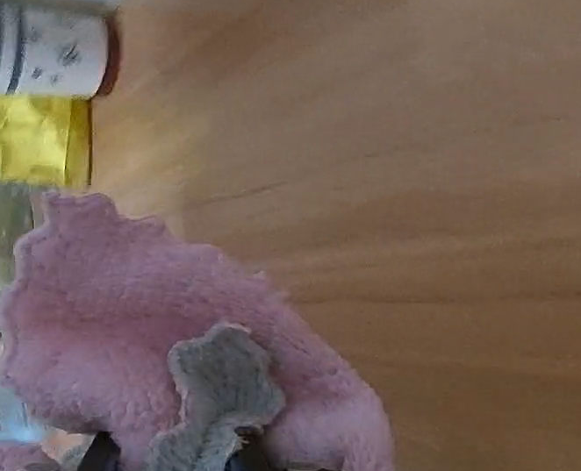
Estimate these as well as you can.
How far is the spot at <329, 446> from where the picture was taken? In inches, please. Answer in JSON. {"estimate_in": 4.7}
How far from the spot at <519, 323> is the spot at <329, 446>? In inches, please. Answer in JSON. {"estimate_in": 3.5}
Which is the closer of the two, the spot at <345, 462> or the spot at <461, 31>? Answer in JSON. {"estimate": "spot at <345, 462>"}
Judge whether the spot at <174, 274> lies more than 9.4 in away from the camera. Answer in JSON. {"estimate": false}
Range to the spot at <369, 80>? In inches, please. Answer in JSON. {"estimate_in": 9.6}
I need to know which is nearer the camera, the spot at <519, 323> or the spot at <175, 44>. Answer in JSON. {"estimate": "spot at <519, 323>"}
